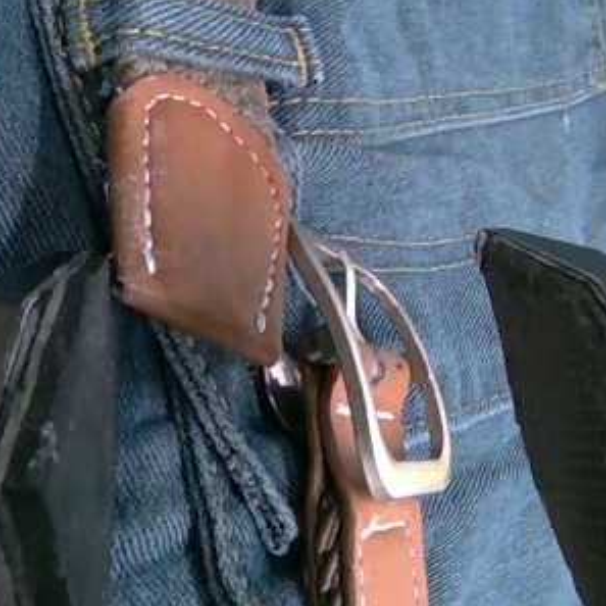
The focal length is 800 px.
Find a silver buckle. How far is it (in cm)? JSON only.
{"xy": [392, 476], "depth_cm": 10.5}
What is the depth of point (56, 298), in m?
0.086
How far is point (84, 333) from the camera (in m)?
0.084
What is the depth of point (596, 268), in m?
0.081
